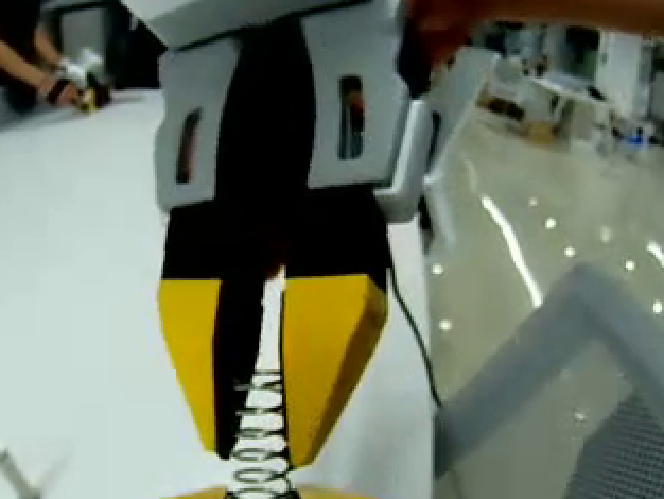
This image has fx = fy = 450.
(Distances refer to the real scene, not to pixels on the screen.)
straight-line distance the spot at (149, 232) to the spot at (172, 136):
446 millimeters
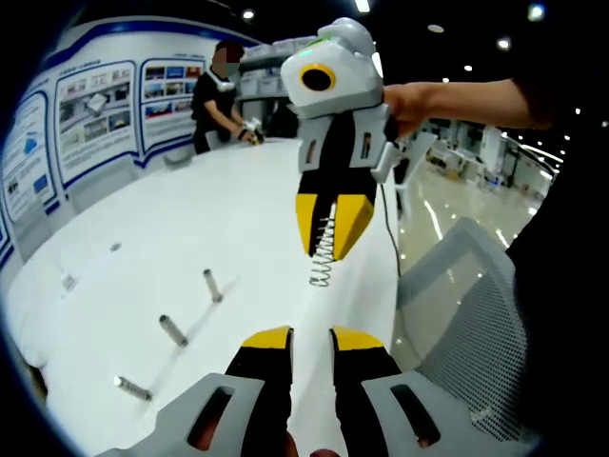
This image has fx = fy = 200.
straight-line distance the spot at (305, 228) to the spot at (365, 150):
74 millimeters
